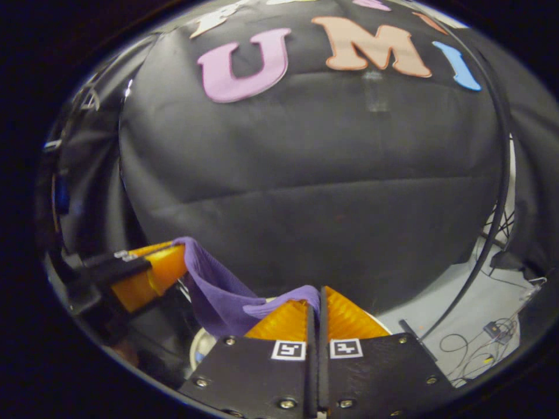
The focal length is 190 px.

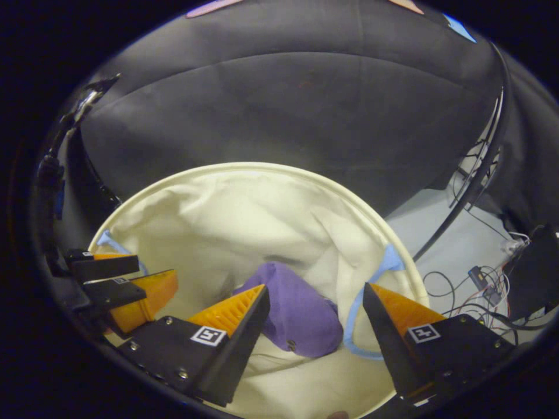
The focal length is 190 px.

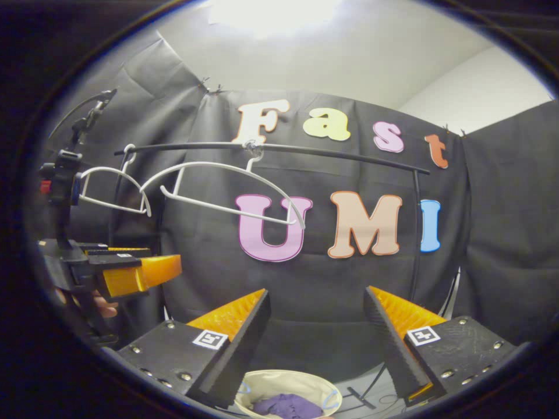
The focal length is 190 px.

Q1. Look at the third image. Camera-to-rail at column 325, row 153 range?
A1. Approximately 41 cm.

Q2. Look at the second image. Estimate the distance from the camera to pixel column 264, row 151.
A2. Approximately 40 cm.

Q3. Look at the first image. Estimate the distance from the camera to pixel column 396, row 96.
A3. Approximately 33 cm.

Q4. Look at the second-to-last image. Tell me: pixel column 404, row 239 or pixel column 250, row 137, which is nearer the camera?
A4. Pixel column 250, row 137.

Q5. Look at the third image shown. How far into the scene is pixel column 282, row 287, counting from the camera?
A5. Approximately 68 cm.

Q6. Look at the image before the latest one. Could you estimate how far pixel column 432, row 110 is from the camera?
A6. Approximately 29 cm.

